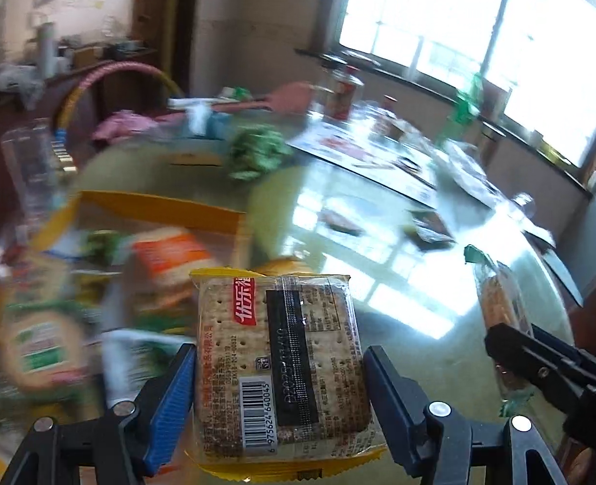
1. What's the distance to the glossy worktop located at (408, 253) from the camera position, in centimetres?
Approximately 42.3cm.
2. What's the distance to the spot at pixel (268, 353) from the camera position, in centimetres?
Approximately 10.9cm.
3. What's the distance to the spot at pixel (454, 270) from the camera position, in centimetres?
Approximately 43.4cm.
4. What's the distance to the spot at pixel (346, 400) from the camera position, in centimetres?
Approximately 10.1cm.
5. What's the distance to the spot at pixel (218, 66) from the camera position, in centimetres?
Approximately 167.4cm.
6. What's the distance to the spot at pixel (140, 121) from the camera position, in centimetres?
Approximately 56.9cm.
